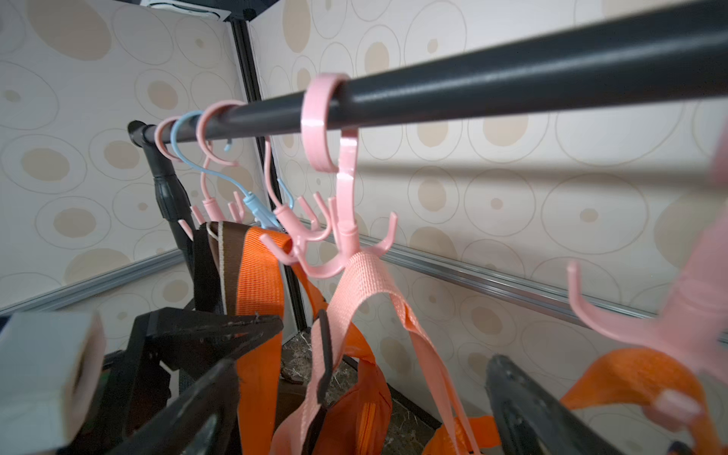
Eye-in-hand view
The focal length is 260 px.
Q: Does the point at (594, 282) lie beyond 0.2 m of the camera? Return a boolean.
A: True
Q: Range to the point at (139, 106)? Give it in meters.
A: 0.569 m
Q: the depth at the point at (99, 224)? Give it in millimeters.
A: 550 mm
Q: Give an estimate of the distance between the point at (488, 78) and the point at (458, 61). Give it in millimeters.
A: 10 mm
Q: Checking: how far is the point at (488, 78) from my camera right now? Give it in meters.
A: 0.068 m
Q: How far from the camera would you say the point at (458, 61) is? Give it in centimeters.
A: 7.2 cm
